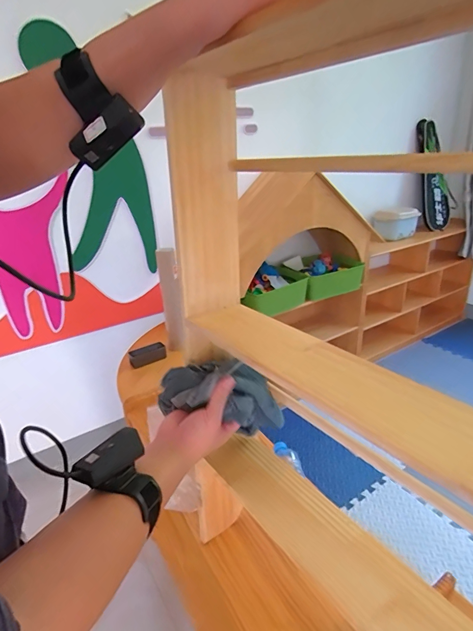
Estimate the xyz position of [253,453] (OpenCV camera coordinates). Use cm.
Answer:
(2.9, 23.1, 63.1)

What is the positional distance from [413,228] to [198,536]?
6.277 ft

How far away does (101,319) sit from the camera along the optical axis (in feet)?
4.90

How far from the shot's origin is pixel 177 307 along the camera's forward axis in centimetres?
133.6

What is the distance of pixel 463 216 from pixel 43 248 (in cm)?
221.3

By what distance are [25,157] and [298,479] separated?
55.0cm

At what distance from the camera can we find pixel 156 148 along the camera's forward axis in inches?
56.27

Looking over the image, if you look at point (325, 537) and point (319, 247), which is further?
point (319, 247)

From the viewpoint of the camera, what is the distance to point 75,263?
1.50 meters

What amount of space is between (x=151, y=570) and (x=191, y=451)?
1.04 metres

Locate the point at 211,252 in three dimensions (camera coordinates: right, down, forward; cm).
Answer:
(-3.5, -9.0, 54.0)

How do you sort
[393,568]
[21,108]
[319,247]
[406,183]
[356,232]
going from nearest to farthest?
[21,108]
[393,568]
[356,232]
[319,247]
[406,183]

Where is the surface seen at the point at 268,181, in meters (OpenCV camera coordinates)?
(0.135, -0.558, 1.570)

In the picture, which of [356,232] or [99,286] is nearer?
[99,286]

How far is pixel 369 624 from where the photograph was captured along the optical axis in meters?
0.40

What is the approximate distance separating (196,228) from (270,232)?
44.95 inches

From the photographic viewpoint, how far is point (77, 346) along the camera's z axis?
4.750 ft

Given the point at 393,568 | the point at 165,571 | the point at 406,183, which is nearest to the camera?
the point at 393,568

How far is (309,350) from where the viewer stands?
17.47 inches

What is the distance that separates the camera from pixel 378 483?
4.792 feet

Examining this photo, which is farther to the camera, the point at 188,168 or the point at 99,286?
the point at 99,286

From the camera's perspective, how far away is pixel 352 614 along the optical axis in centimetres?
40.6

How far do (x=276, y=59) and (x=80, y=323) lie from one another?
4.297 ft
